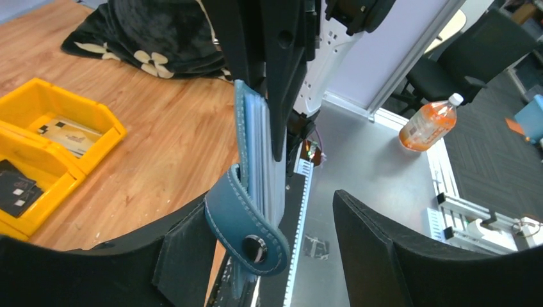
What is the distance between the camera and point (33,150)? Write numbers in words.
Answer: Forty-four centimetres.
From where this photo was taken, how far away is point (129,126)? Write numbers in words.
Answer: Sixty-one centimetres.
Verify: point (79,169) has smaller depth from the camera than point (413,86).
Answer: Yes.
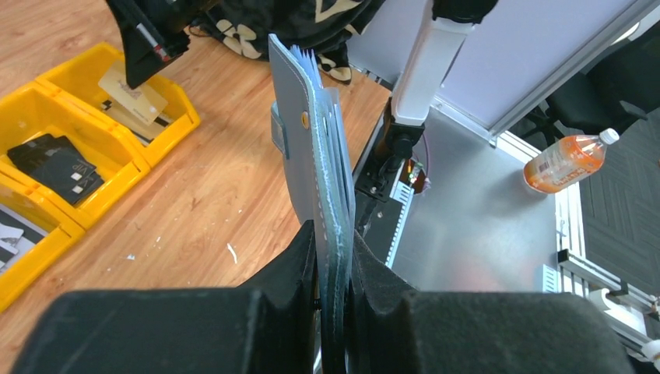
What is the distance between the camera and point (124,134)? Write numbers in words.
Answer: Forty-six centimetres.
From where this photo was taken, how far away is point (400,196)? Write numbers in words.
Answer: Sixty-eight centimetres.
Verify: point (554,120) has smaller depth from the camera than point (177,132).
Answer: No.
